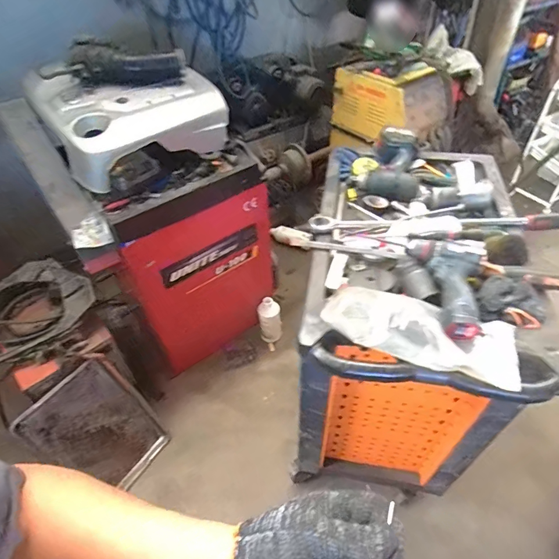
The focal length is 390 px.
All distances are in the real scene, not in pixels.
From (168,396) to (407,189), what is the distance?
4.723 ft

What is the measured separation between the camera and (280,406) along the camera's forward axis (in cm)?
170.5

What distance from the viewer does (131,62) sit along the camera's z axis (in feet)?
3.791

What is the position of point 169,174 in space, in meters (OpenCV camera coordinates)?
(-0.353, -0.338, 1.256)

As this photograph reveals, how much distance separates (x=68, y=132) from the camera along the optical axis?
1.094 meters

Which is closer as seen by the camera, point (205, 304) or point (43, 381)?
point (43, 381)

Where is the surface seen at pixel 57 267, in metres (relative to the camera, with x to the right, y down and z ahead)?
(-0.822, -0.044, 1.444)

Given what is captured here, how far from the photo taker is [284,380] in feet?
5.589

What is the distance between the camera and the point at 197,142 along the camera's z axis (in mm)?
1264

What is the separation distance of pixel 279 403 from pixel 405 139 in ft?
3.879

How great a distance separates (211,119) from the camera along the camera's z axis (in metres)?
1.277

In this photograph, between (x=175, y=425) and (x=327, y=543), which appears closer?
(x=327, y=543)

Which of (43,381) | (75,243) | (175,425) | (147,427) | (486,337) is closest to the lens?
(486,337)

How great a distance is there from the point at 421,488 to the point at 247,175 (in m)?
1.178

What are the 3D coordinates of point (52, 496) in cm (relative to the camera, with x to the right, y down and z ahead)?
(-20.8, 19.9, 35.7)

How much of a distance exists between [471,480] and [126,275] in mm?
1677

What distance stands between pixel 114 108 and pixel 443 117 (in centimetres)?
161.6

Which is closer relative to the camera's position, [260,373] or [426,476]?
[426,476]

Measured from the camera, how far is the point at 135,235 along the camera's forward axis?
1213 mm

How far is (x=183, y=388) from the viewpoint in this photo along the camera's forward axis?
185.5 centimetres

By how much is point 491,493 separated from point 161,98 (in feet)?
6.401

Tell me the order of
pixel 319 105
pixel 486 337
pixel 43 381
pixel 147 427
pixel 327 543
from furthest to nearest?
pixel 319 105
pixel 147 427
pixel 43 381
pixel 486 337
pixel 327 543

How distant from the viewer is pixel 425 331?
26.18 inches
